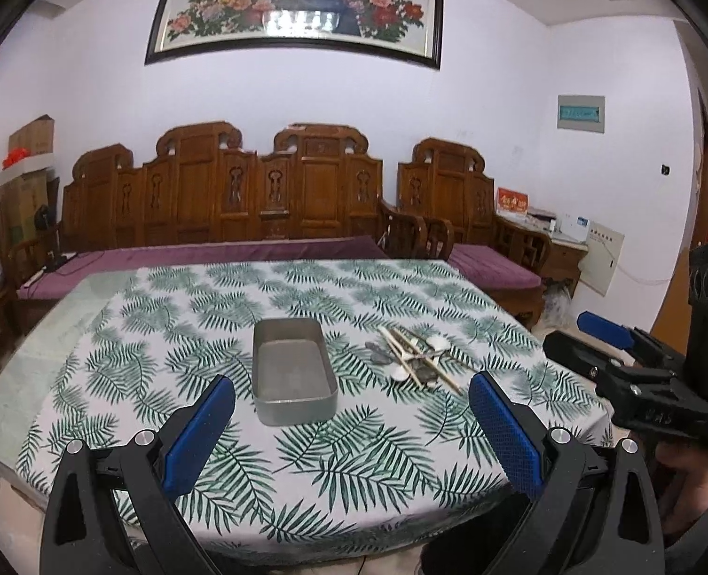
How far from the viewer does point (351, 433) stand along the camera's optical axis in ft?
1.229

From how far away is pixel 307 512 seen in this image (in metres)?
0.256

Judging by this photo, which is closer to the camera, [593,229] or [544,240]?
[544,240]

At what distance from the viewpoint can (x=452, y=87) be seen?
1.460 metres

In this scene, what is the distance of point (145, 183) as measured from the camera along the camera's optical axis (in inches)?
49.74

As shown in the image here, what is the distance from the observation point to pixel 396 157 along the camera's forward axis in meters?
1.597

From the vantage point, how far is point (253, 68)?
1207mm

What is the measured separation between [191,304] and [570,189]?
233.5 centimetres

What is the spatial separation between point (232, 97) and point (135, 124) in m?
0.644

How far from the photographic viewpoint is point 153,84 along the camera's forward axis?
3.512 feet

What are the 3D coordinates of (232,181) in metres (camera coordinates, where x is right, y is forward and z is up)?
(-0.654, 1.398, 0.577)

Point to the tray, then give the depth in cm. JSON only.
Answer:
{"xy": [294, 372], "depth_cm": 47.7}

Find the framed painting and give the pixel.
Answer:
(301, 19)

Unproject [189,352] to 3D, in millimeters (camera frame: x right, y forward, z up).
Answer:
(-320, 487, -124)

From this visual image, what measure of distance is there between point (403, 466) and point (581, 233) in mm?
1983

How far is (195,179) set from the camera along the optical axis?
1342 millimetres

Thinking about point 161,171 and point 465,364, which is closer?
point 465,364

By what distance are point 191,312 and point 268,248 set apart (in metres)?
0.793

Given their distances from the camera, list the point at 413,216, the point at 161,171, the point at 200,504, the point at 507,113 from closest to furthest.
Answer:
the point at 200,504
the point at 413,216
the point at 161,171
the point at 507,113
